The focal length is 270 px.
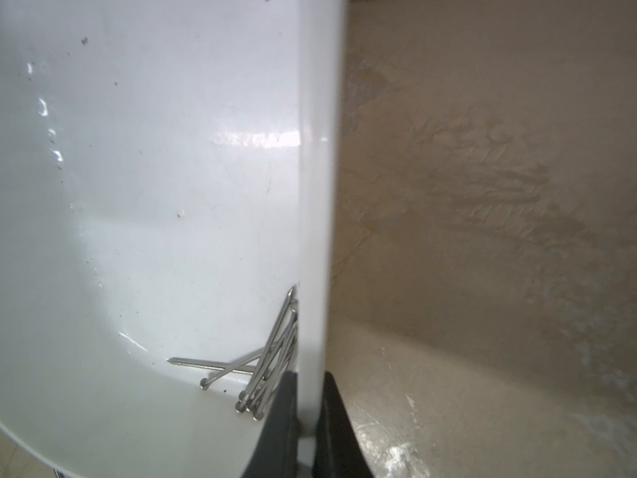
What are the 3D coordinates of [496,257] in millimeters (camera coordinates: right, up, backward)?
(94, -9, -147)

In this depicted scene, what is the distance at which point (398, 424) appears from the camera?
153 mm

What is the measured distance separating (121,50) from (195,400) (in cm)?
17.7

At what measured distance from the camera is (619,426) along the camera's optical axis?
12.5cm

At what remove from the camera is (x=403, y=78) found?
173 mm

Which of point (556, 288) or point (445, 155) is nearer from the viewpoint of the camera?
point (556, 288)

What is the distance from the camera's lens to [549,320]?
13.7cm

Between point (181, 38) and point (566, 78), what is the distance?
0.195 meters

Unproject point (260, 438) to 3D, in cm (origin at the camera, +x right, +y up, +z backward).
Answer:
(-1.4, -4.6, -6.7)

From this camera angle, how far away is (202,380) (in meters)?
0.159

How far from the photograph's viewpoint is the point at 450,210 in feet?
0.513

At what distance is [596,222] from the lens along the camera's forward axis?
0.136m

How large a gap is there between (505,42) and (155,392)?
0.905 ft

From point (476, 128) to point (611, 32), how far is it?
7.2 cm

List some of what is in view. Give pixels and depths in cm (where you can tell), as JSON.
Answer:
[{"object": "storage box", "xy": [315, 206]}, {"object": "nails", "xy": [270, 360], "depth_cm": 15.3}]

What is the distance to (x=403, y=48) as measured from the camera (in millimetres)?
175
